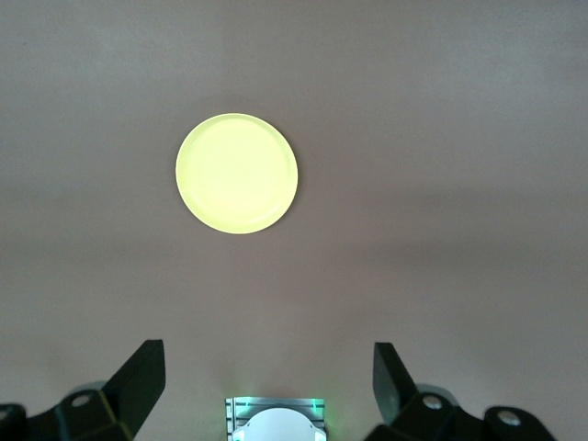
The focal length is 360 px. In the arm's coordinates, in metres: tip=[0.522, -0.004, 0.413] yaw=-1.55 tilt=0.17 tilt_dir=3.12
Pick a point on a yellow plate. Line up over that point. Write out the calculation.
Yellow plate: pixel (235, 164)
Where the gripper would land: (288, 186)
Error right in the picture ≈ -0.080 m
Error up in the picture ≈ 0.035 m
Picture right, in the arm's axes = (cos(yaw), sin(yaw)) = (cos(-1.55), sin(-1.55)) = (0.021, -1.000)
Picture up, in the arm's axes = (-sin(yaw), cos(yaw)) = (1.000, 0.021)
Move = error right × picture right + error up × picture up = -0.080 × (0.021, -1.000) + 0.035 × (1.000, 0.021) = (0.033, 0.081) m
Target = tip + move = (0.522, -0.004) + (0.033, 0.081) = (0.555, 0.077) m
Distance to move = √(0.033² + 0.081²) = 0.087 m
Lined up to begin with (within 0.02 m)? 0.087 ≥ 0.02, so no
